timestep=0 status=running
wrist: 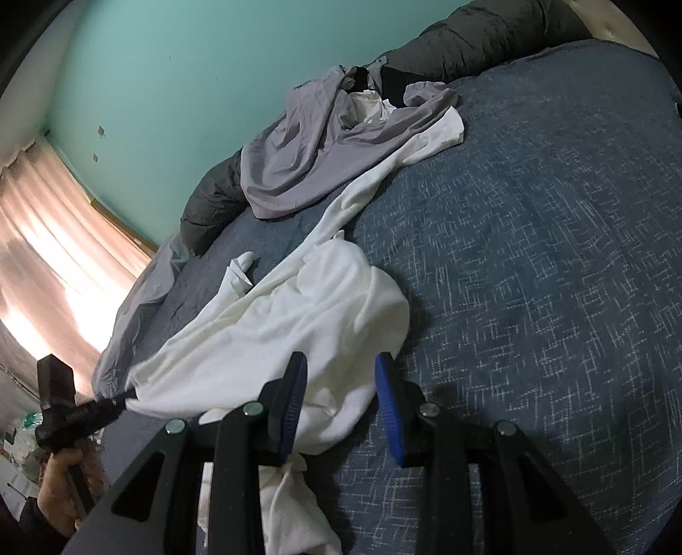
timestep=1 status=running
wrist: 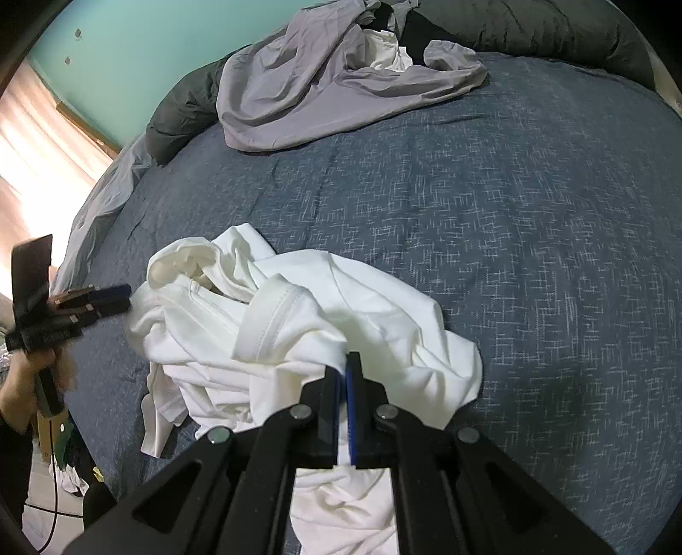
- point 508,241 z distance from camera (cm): 18
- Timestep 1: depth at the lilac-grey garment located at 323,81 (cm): 34
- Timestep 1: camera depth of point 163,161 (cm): 70
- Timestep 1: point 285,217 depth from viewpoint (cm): 29
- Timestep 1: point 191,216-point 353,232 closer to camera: point 353,232
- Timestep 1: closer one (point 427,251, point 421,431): point 421,431
